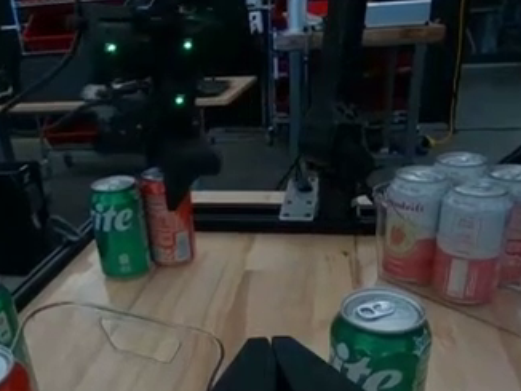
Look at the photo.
Suppose I mirror this picture across its horizontal axis. Would the green can at <381, 339> then appear on the right or left?
Right.
If this photo were mirrored horizontally, would the green can at <381, 339> appear to the right or left of the red soda can at <477, 203>?
Right.
If a robot cleared objects in order of distance from the camera, farthest first, would the red soda can at <477, 203> be cleared before the green can at <381, 339>?
Yes.
If you read the photo like a line of English text, does the red soda can at <477, 203> come before or after the middle?
After.
